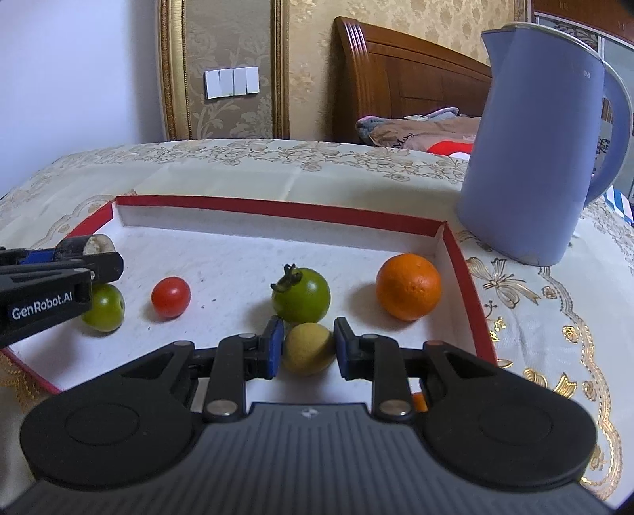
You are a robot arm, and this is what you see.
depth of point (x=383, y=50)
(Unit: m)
The depth is 0.979 m.
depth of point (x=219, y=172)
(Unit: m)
The depth is 0.387 m.
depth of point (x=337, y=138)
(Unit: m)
The depth is 1.126 m.
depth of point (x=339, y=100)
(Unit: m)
The depth is 1.048 m.
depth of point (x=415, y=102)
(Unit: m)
The depth is 1.158 m.
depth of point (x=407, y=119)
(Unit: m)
The depth is 1.063 m.
